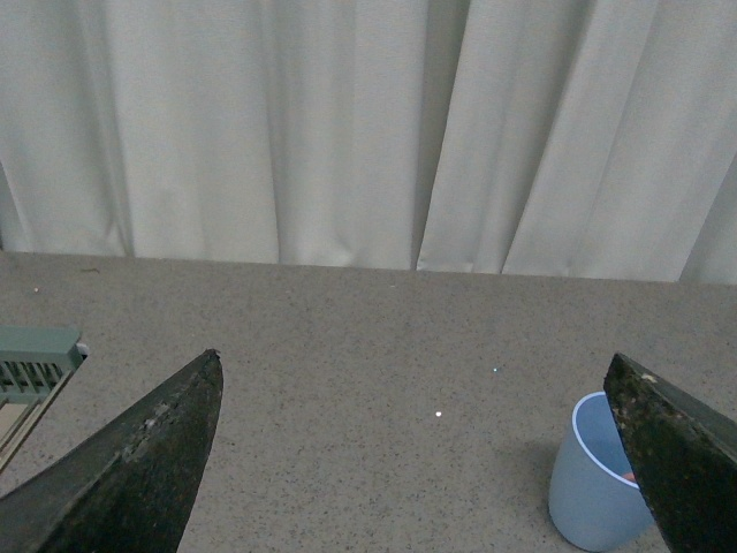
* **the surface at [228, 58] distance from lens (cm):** 50.7
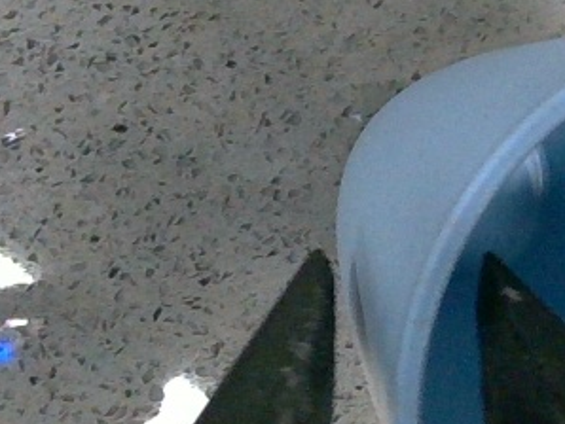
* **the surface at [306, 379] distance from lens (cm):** 7.8
